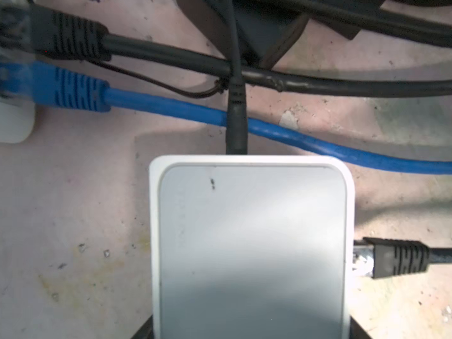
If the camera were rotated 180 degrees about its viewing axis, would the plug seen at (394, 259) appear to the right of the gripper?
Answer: no
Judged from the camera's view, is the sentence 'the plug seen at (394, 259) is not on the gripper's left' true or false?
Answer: true
